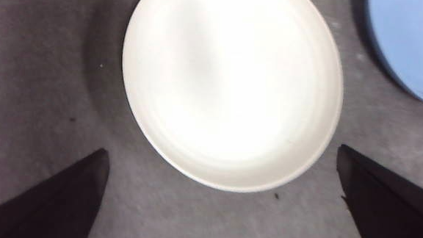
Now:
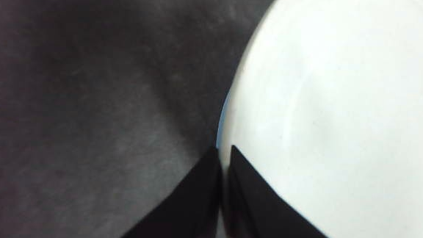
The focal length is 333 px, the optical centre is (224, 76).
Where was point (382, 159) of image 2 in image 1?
out of view
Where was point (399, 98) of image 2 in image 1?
out of view
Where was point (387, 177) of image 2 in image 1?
out of view
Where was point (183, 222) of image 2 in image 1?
on the gripper
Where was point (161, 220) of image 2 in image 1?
on the gripper
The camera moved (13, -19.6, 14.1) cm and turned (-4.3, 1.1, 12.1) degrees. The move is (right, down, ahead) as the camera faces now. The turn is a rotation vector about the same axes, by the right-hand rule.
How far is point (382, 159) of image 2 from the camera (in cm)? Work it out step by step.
Match in image 1: out of view, so can't triangulate
Depth by eye ~ 16.0 cm
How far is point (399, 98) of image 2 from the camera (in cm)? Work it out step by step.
Match in image 1: out of view, so can't triangulate
Depth by eye ~ 16.6 cm
